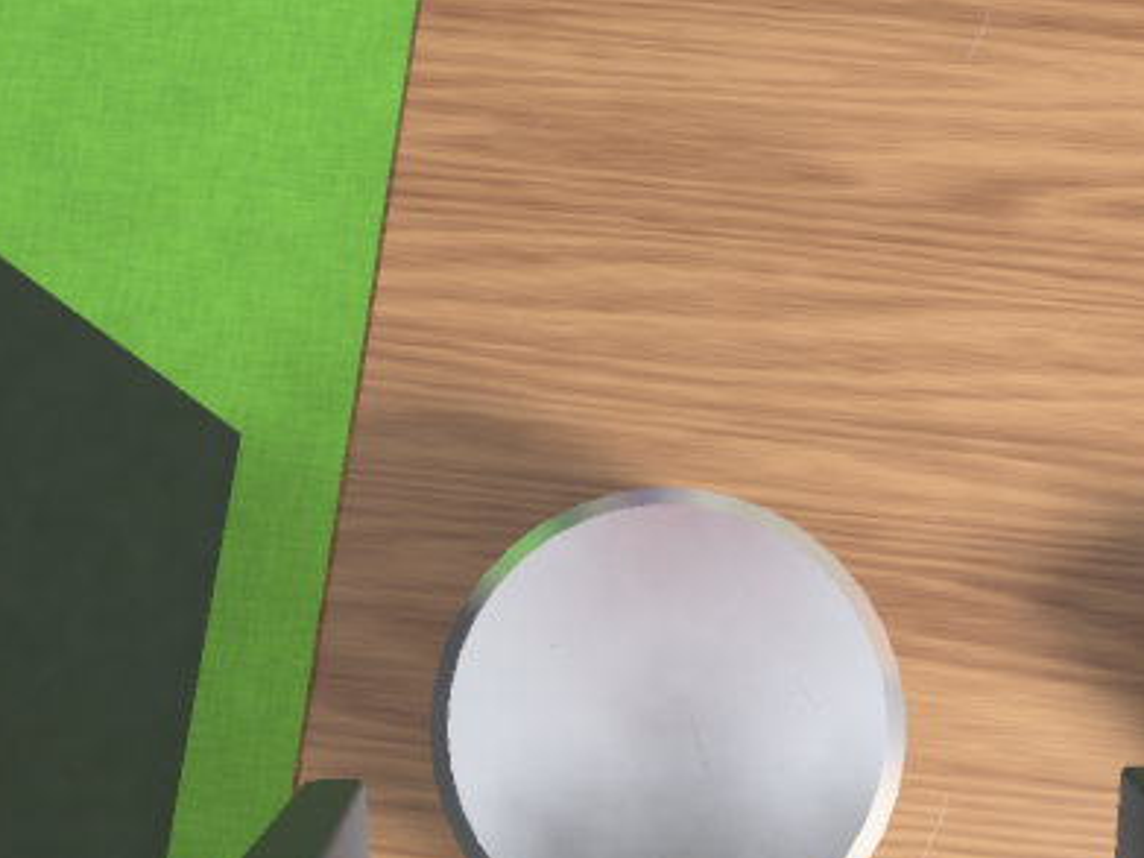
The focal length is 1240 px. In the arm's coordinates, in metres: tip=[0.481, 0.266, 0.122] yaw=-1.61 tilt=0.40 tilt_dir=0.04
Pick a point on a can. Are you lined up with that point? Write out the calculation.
Can: at (668, 730)
Where the gripper would land: (718, 807)
Error right in the picture ≈ -0.009 m
Error up in the picture ≈ 0.014 m
Picture right, in the arm's axes = (cos(yaw), sin(yaw)) = (cos(-1.61), sin(-1.61)) = (-0.039, -0.999)
Picture up, in the arm's axes = (-sin(yaw), cos(yaw)) = (0.999, -0.039)
Move = error right × picture right + error up × picture up = -0.009 × (-0.039, -0.999) + 0.014 × (0.999, -0.039) = (0.014, 0.008) m
Target = tip + move = (0.481, 0.266) + (0.014, 0.008) = (0.495, 0.274) m
Distance to move = √(0.014² + 0.008²) = 0.016 m
Lined up (within 0.02 m)? 0.016 < 0.02, so yes
